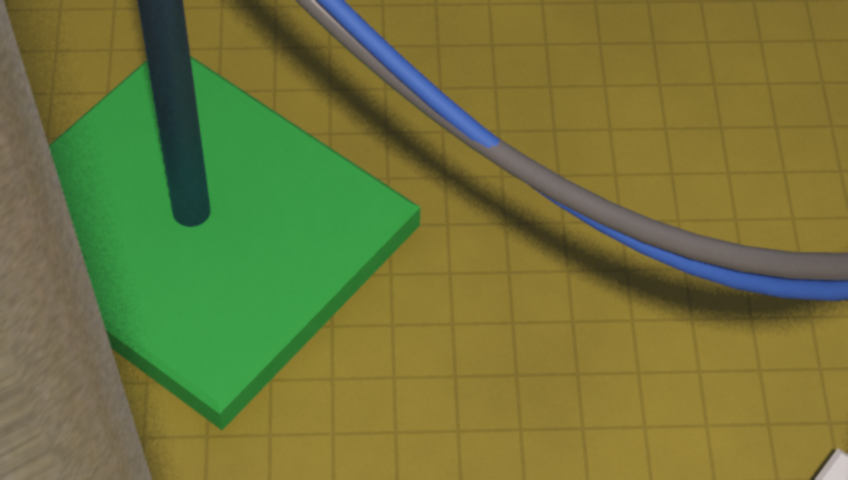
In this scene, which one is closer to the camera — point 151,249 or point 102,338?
point 102,338

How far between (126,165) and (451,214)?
111mm

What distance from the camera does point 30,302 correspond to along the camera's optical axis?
0.204 meters

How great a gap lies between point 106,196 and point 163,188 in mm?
19

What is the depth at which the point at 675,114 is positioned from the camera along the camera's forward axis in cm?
64.2

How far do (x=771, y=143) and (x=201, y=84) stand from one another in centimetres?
20.0

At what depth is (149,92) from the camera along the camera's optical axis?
0.623 m

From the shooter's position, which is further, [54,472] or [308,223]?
[308,223]

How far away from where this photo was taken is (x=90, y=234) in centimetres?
59.0

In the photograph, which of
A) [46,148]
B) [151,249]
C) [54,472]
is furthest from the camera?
[151,249]

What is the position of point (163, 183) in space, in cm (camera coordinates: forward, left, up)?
(60.2, 8.7, 1.9)

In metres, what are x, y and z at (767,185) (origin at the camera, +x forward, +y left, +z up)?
(0.625, -0.119, 0.019)

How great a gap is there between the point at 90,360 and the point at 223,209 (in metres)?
0.373

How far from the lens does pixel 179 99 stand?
538mm

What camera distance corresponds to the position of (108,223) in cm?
59.2

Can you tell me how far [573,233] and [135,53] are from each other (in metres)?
0.172

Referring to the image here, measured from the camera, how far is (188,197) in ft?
1.898

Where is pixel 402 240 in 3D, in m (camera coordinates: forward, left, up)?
(0.604, 0.007, 0.000)

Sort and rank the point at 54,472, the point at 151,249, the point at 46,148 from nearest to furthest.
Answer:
the point at 46,148, the point at 54,472, the point at 151,249

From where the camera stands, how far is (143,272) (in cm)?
58.2

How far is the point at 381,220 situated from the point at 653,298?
9.4cm

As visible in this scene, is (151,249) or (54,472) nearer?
(54,472)

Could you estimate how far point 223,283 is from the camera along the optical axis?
0.580 meters
